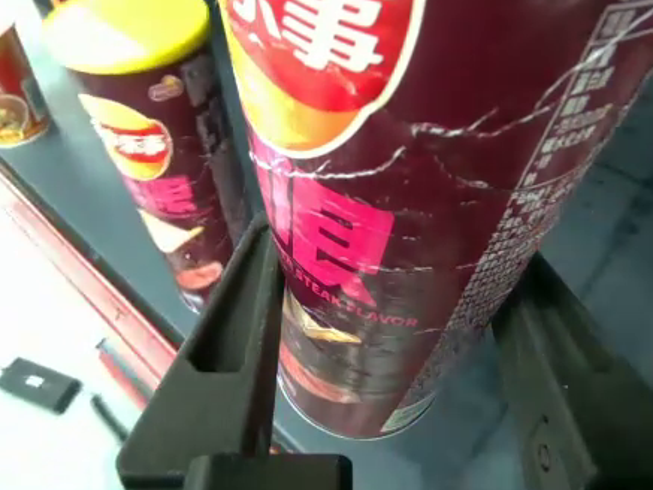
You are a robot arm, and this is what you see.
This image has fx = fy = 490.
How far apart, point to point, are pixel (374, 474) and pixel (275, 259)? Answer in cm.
About 23.3 cm apart.
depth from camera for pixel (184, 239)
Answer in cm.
25.7 cm from the camera.
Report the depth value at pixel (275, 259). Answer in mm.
Its depth is about 107 mm.
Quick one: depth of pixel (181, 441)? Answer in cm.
Maybe 7.2 cm.
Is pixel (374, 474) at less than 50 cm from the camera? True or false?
true
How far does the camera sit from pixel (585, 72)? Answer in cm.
5.0 cm from the camera.
